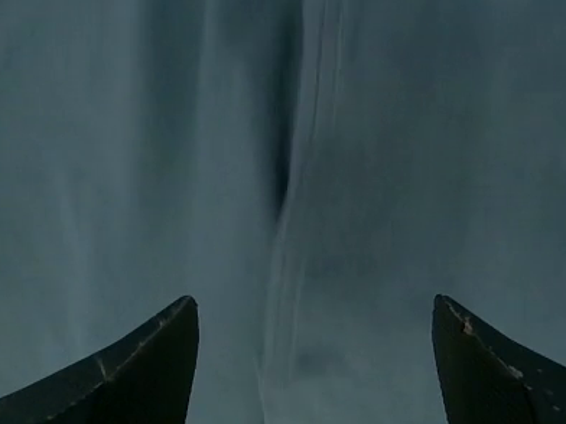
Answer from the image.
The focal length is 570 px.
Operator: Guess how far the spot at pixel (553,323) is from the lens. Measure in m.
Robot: 0.222 m.
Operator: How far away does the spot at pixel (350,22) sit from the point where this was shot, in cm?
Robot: 21.0 cm.
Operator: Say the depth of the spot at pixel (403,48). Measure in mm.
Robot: 208 mm.
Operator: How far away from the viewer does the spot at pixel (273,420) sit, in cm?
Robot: 25.6 cm.
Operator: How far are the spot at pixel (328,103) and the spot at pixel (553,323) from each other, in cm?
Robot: 12.8 cm.
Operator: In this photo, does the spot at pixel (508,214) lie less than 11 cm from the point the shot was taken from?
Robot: No.
